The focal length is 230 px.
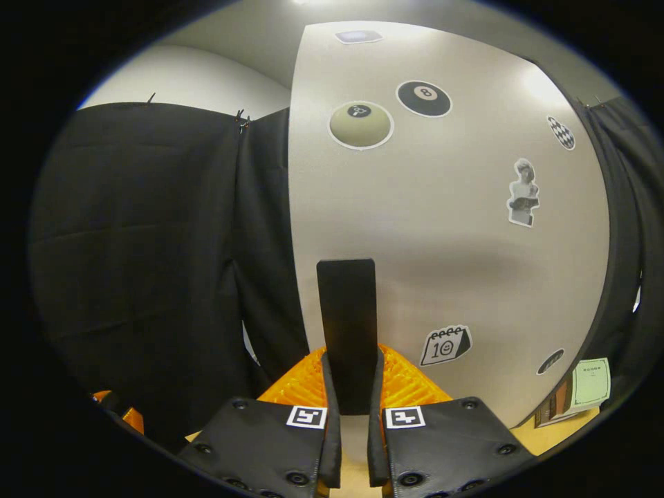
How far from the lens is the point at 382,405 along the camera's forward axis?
0.069 meters

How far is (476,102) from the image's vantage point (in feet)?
0.365

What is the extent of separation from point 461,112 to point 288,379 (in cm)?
23.2

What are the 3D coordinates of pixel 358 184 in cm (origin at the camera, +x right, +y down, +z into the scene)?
(1.7, -4.8, 13.7)

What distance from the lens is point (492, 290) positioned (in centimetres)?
12.6

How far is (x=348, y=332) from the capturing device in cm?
11.2

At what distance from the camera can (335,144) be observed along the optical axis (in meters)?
0.138

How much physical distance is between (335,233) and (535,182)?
0.163m

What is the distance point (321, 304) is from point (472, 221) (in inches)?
4.47

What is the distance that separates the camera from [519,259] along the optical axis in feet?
0.392

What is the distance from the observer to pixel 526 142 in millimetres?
104

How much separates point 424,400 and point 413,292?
8.3cm

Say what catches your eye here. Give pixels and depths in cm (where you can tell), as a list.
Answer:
- green paper (588,384)
- door (465,228): 12.7 cm
- upright black handle (347,311): 11.2 cm

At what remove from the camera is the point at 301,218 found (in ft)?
0.479

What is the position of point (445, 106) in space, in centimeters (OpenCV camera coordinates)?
(8.2, -12.6, 12.0)
